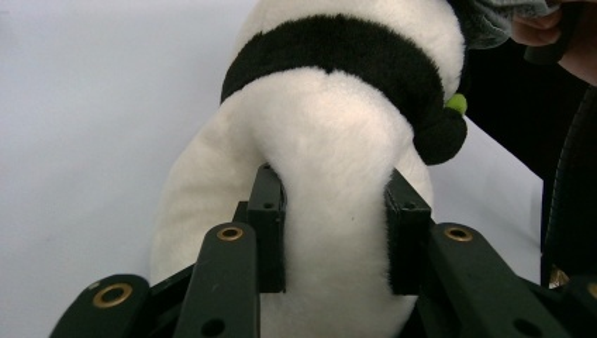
1. Give me the range from the camera to pixel <24, 41>.
209 mm
2. Depth order question: does pixel <296, 42> come after pixel <85, 72> going away from the camera?
no
3. Pixel <258, 235> is it farther from camera than pixel <407, 57>?
no
4. Is pixel <265, 224> more than 42 mm from where the picture was taken?
yes
5. What's the depth to pixel <51, 245>?
148 mm
6. How far do you reckon pixel <51, 245> is from pixel <258, 235>?
132 mm
7. How far do you reckon pixel <296, 42> is from pixel <265, 224>?
71 mm
8. What's the spatial distance between pixel <407, 57> and pixel <85, 72>?
218 mm
